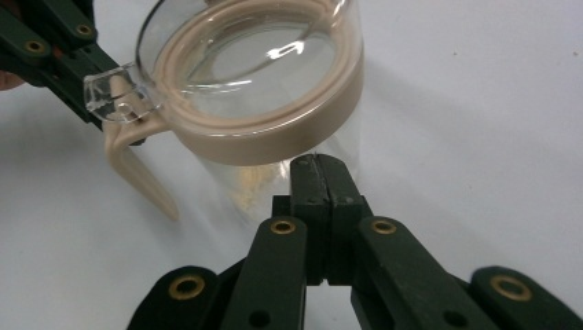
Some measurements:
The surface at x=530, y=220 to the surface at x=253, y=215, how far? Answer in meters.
0.14 m or so.
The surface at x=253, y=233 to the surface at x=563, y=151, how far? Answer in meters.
0.18 m or so.
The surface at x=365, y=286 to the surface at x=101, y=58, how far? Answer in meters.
0.14 m or so.
